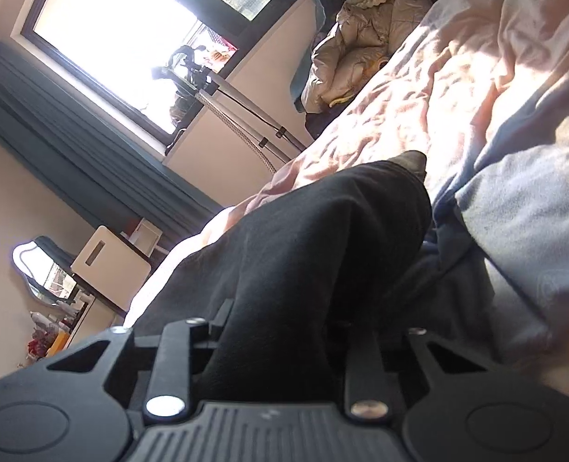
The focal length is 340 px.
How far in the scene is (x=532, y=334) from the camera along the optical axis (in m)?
0.137

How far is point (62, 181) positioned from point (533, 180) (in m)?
2.406

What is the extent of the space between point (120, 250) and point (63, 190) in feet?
2.912

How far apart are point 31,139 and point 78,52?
648 mm

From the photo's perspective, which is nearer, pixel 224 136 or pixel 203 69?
pixel 203 69

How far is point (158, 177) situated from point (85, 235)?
2.279 feet

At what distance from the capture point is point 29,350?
4.172 feet

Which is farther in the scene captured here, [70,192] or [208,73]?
[70,192]

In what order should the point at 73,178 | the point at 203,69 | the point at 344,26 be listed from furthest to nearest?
the point at 73,178 > the point at 203,69 > the point at 344,26

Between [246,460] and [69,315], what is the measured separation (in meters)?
1.946

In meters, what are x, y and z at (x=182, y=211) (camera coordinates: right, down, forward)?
(-0.607, -0.115, 2.001)

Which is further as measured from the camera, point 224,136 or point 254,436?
point 224,136

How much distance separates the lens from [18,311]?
137.3 centimetres

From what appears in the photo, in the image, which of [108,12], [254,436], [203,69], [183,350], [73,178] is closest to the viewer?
[254,436]

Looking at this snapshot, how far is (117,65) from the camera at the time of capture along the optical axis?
1.780 m

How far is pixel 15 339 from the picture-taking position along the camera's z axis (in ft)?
4.186

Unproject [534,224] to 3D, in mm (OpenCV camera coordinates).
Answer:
(151, -3, 167)

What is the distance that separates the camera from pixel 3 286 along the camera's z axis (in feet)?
4.496

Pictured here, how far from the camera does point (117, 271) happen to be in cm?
147.9

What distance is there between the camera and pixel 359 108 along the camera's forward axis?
521 millimetres

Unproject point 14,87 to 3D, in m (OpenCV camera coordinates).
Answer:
(-1.717, -0.916, 1.557)

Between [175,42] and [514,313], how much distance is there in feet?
6.791

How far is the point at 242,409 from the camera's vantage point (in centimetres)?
5.6
